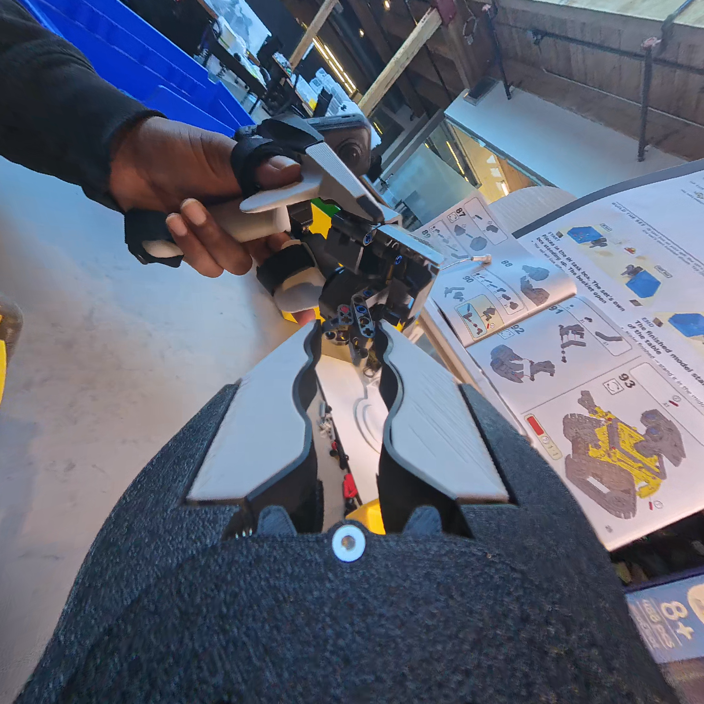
- Estimate the true distance between pixel [148, 482] and pixel [63, 457].
- 15.2 cm
- Guess how far pixel [304, 458] is from the lens.
- 7.1 cm
- How far is pixel [323, 644] from where the picture was taken?
- 4.1 cm
- How far does the camera sit from pixel [24, 635]?
- 12.0 cm
- Which is further into the scene, pixel [80, 134] or pixel [148, 482]?
- pixel [80, 134]
- Depth to pixel [63, 457], please.
- 16.2 cm
- Now find how far pixel [304, 458] is from pixel [80, 134].
- 25.3 cm
- how far away is pixel [294, 158] from the camera in this shot
- 16.9 cm
